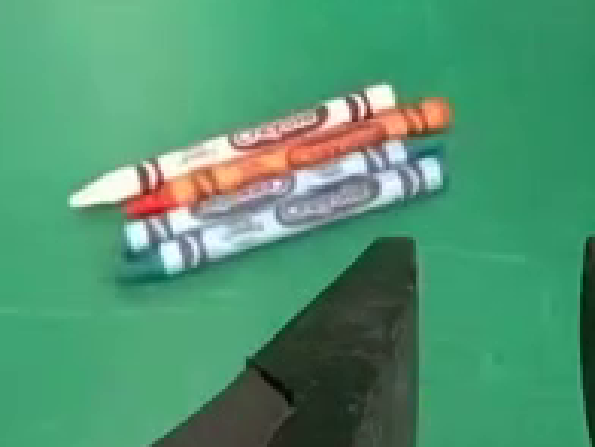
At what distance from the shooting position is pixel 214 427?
2.71 inches

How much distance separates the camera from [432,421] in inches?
9.62

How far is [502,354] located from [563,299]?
22 mm

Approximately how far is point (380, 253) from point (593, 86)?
0.675ft

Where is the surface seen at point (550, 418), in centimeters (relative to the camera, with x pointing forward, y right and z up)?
(24.2, 6.3, -4.7)

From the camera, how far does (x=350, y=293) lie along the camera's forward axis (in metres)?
0.091

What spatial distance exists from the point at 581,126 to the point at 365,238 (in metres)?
0.072

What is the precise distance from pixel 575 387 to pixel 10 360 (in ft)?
0.461

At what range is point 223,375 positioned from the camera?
0.254 m

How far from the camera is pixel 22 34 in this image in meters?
0.308

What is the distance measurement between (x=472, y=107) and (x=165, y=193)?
90 mm

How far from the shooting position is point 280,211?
26.6 centimetres

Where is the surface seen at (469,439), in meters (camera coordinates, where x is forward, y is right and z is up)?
(0.242, 0.042, -0.052)

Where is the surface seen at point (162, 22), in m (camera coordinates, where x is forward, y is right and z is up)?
(0.307, -0.040, 0.062)

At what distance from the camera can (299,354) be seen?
79 millimetres

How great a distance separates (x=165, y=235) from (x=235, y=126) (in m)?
0.041

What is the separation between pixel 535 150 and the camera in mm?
277

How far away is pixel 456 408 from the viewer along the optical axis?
0.245 metres
